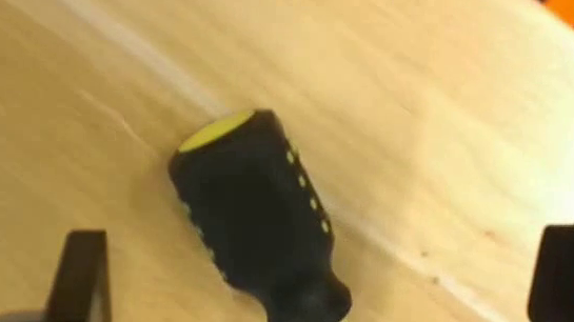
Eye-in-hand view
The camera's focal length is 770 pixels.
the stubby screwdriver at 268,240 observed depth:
229 mm.
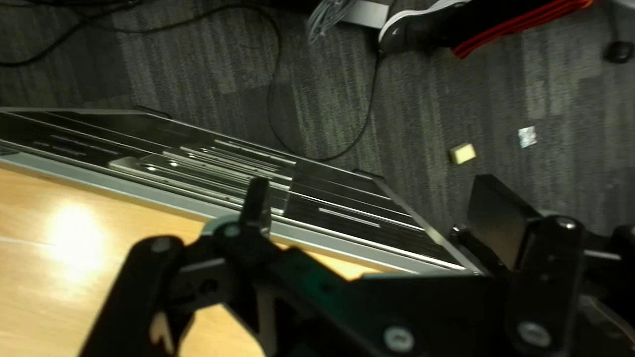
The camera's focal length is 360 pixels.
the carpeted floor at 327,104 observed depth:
1210 mm.
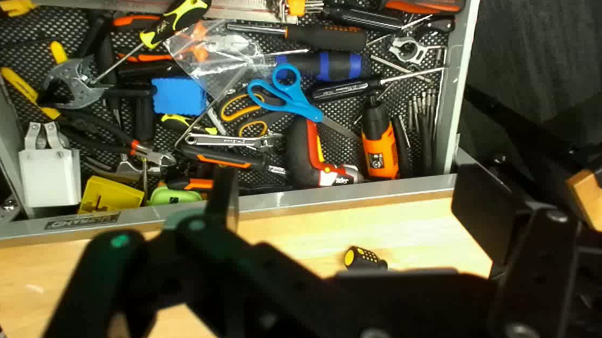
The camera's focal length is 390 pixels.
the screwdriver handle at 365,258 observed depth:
593 mm.
